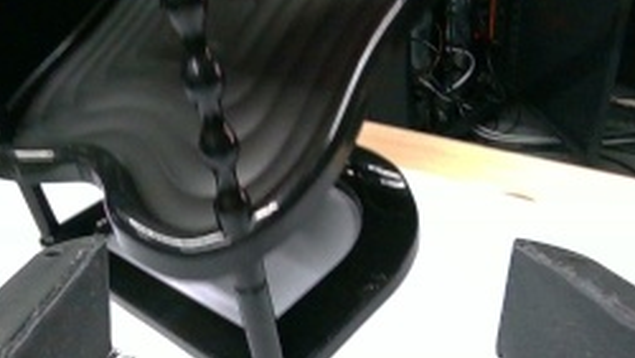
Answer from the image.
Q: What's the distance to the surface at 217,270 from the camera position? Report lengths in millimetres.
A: 235 mm
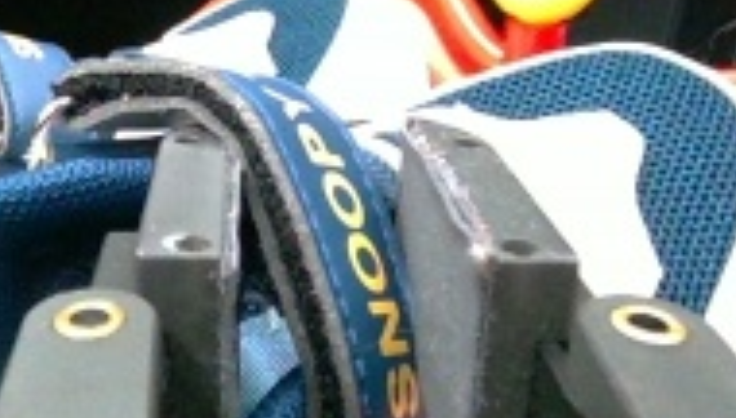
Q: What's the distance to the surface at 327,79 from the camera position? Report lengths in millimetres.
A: 224 mm
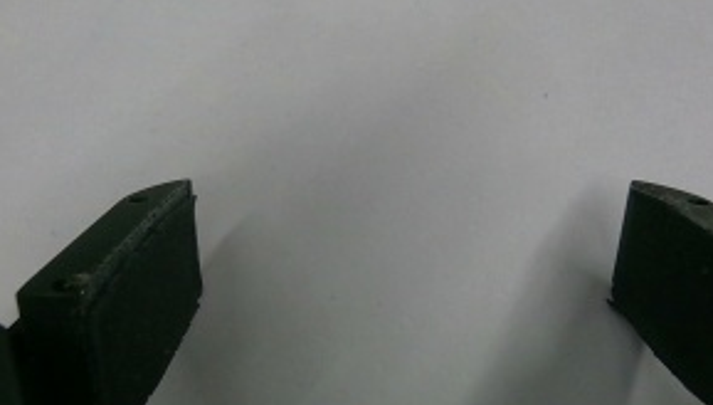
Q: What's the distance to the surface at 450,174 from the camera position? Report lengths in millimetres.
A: 126 mm
